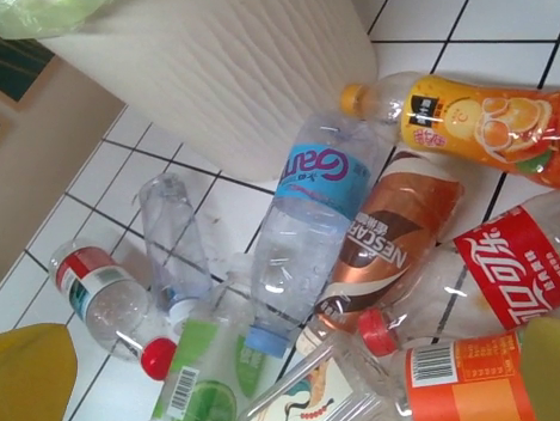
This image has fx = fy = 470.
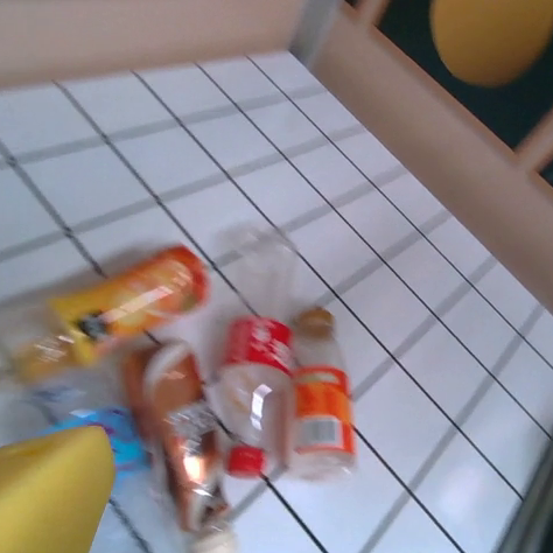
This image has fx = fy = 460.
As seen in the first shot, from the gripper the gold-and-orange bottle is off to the right.
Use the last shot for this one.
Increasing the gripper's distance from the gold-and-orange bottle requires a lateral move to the right.
